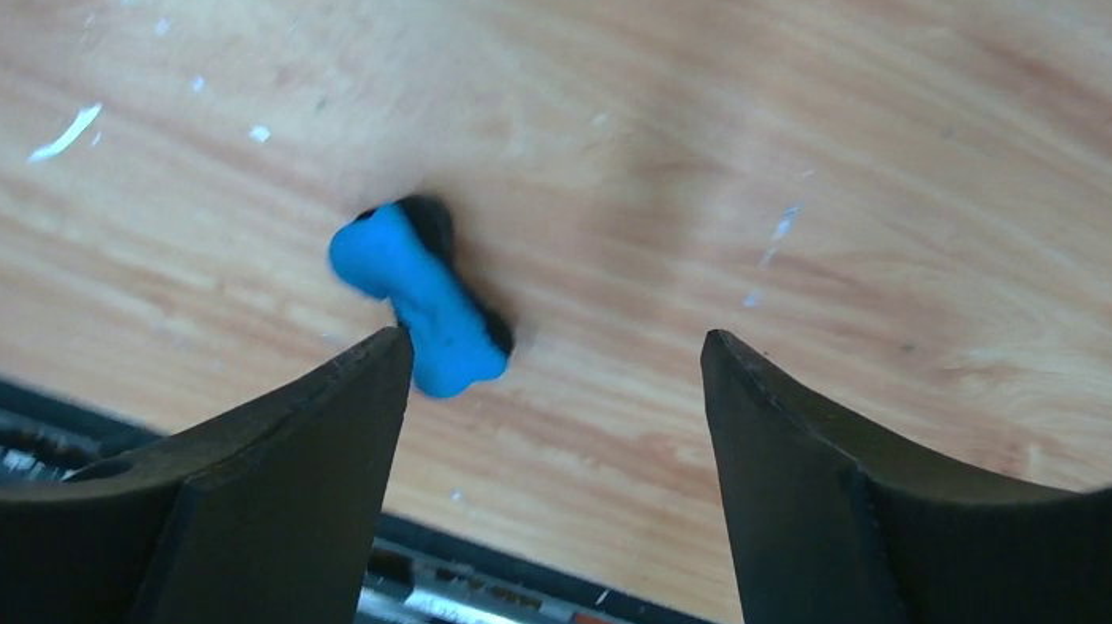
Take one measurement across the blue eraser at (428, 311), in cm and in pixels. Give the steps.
True size ~ 7.1 cm
Opposite edges: (374, 210), (468, 386)
Apparent size = sqrt((468 - 374)**2 + (386 - 210)**2) = 200 px
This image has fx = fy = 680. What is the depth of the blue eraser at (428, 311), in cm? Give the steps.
Depth = focal length * true size / apparent size = 680 * 7.1 / 200 = 24.1 cm
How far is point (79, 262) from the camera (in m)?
0.26
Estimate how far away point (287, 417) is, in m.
0.09
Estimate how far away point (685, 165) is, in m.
0.24
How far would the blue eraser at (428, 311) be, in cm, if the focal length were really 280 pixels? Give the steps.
Depth = focal length * true size / apparent size = 280 * 7.1 / 200 = 9.9 cm
